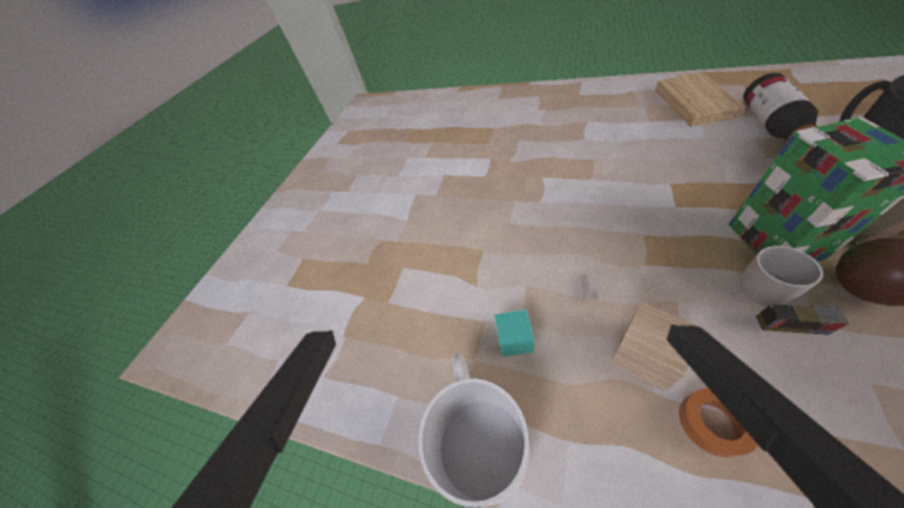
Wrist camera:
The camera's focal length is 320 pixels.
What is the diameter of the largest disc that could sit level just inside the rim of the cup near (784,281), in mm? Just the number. 47
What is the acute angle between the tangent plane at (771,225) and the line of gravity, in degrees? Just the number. 0
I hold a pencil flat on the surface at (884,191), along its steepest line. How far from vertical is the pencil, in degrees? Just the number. 0
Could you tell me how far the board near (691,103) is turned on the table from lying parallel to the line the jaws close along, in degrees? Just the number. 88
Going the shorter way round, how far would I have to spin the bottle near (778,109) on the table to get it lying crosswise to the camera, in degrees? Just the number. 82
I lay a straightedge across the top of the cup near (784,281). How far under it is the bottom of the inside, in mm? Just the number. 38
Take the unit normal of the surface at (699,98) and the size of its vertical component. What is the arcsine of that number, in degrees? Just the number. 90
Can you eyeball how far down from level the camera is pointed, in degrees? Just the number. 51
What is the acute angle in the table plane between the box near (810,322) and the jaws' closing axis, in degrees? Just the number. 10
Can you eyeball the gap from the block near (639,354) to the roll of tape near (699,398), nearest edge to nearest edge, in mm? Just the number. 15
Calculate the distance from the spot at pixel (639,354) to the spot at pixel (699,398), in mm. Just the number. 65
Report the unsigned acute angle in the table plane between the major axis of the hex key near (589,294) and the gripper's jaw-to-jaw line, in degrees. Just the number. 85
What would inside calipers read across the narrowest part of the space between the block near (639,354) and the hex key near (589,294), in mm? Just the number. 41
